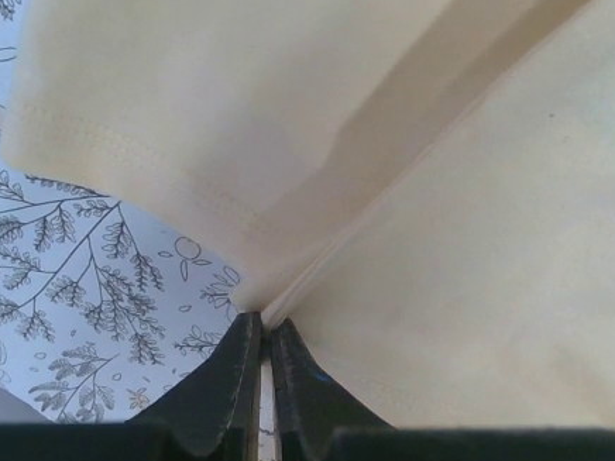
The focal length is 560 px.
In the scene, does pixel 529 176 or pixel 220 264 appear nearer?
pixel 529 176

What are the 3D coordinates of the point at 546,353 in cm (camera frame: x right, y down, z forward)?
(7.1, 3.7, 16.7)

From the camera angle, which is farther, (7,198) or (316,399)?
(7,198)

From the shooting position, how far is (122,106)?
15.5 cm

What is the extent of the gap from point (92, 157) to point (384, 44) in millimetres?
91

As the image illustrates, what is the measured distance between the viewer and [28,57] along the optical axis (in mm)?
148

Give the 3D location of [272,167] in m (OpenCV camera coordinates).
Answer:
(-0.010, -0.018, 0.157)

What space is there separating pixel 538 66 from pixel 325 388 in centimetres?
8.4

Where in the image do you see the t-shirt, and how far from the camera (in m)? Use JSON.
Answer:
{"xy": [423, 130], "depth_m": 0.140}

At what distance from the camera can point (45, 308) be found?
0.697 ft

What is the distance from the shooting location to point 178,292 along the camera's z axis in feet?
0.627

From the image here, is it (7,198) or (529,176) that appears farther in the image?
(7,198)

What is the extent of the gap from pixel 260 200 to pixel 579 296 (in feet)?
0.303

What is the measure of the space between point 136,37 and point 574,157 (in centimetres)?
11.3

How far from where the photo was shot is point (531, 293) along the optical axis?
156mm

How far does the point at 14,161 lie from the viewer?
16.9 centimetres

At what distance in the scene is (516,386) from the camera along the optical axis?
0.176 m

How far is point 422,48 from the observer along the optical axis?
0.130 meters
